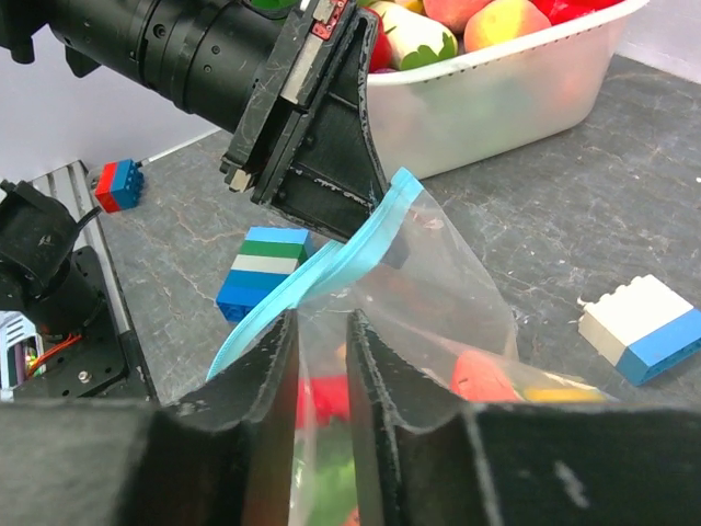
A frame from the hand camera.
The camera sees the spot at pixel 200,126 at a depth of 74 centimetres.
The spot at pixel 621,436 lies at roughly 3 centimetres from the camera.
The scene depth at the spot at pixel 48,339 is 44 centimetres.
From where the picture was taken, the spot at pixel 214,102 is about 22 centimetres away.
In camera coordinates, the spot at pixel 665,367 has a depth of 36 centimetres.
From the viewpoint of this photo, the spot at pixel 567,117 is 53 centimetres away.
